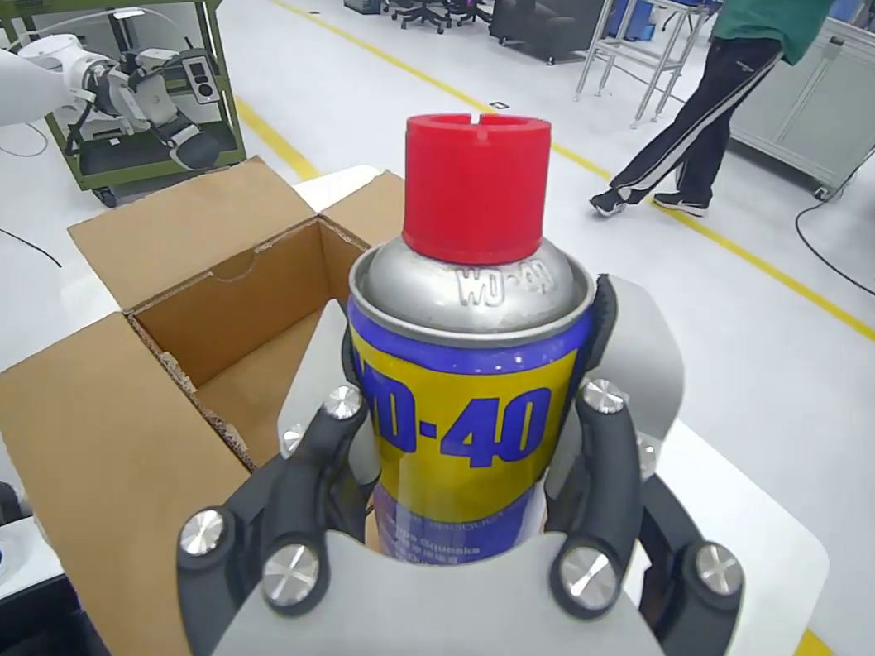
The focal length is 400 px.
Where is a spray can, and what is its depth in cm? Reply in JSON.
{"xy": [468, 318], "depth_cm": 8.5}
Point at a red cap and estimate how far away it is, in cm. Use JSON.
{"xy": [475, 181], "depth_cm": 8.2}
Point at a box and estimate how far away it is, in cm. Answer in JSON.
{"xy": [137, 420], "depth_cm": 29.7}
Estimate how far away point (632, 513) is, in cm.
6.8
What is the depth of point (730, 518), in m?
0.45
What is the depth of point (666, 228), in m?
2.06
